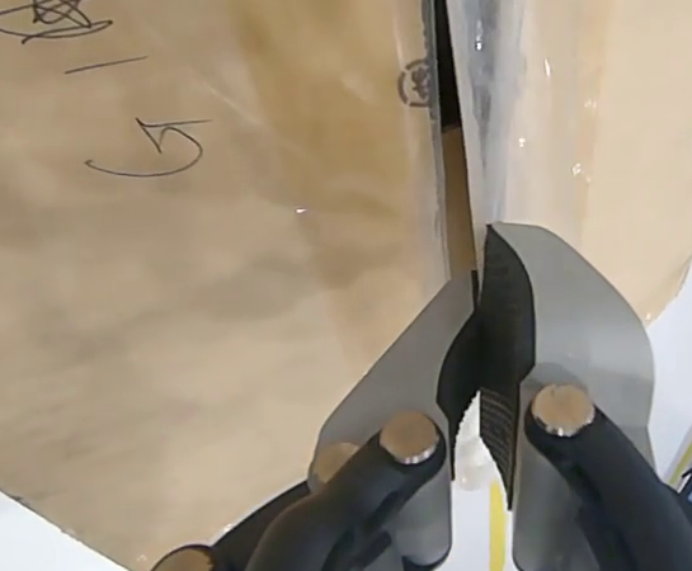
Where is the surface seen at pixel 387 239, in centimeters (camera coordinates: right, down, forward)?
(0.9, -0.9, 14.4)

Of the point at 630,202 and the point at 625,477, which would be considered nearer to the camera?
the point at 625,477

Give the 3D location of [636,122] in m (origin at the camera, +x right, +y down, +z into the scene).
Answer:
(0.077, -0.043, 0.154)

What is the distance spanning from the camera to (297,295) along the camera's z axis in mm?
149

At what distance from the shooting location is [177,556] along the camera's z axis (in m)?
0.080

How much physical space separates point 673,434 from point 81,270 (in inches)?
145.48

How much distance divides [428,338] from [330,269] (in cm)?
4.6

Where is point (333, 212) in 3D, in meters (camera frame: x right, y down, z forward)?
(-0.003, -0.014, 0.135)

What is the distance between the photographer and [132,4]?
9.8 centimetres

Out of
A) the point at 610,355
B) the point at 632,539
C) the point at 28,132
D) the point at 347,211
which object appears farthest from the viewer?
the point at 347,211

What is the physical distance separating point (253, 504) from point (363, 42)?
148 mm

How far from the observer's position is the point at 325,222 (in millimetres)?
136

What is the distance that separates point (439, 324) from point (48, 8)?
75 mm

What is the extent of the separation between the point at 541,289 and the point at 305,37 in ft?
0.194

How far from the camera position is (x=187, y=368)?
0.507 feet

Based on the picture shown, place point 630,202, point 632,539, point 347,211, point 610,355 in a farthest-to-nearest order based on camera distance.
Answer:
point 630,202 → point 347,211 → point 610,355 → point 632,539

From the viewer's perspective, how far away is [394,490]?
0.080m

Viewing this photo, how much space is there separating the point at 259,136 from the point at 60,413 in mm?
79

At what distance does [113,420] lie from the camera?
0.161 m

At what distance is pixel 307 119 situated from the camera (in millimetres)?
118

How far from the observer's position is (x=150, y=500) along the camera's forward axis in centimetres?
18.9

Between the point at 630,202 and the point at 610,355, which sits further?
the point at 630,202

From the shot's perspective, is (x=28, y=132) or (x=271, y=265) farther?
(x=271, y=265)
